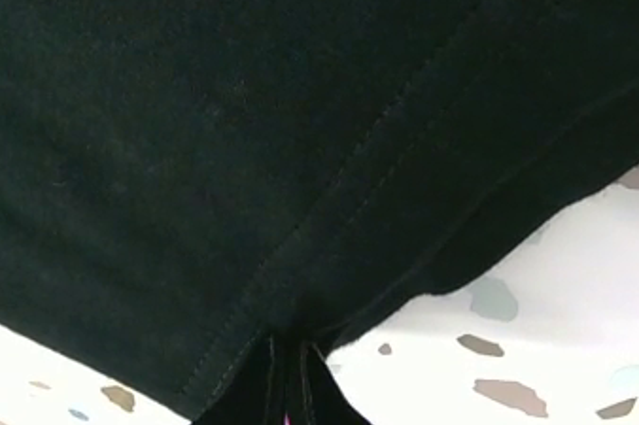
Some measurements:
the black hem near (441, 186) L/R = right
